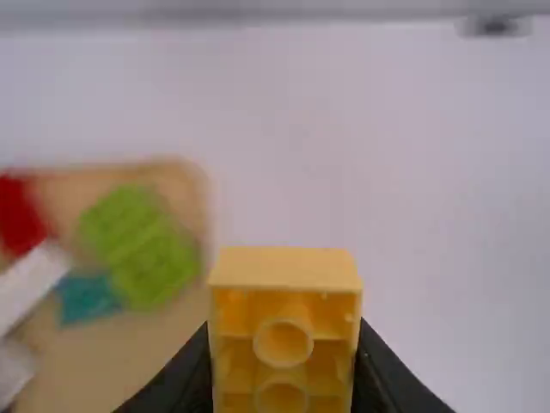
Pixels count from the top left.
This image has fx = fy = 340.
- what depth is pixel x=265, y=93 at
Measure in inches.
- Approx. 13.1 inches
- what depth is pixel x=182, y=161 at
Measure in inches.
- Approx. 11.9 inches
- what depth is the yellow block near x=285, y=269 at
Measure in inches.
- Approx. 3.1 inches
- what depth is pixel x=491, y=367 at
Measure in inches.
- Approx. 10.7 inches
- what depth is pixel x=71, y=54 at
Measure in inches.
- Approx. 12.9 inches
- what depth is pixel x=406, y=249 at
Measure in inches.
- Approx. 11.7 inches
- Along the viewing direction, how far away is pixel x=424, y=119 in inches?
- Approx. 13.4 inches
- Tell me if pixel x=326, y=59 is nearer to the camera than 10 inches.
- Nope
